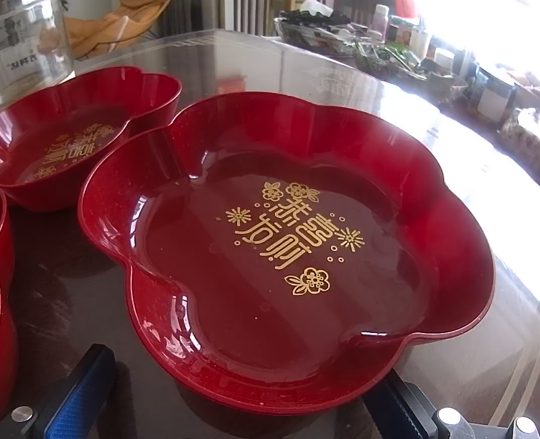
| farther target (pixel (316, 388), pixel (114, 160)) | pixel (114, 160) |
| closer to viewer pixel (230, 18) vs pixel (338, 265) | pixel (338, 265) |
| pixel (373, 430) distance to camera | 95 mm |
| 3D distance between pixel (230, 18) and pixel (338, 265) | 2351 mm |
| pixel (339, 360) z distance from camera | 108 mm |
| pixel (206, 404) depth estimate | 98 mm |
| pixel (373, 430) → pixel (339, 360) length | 33 mm |
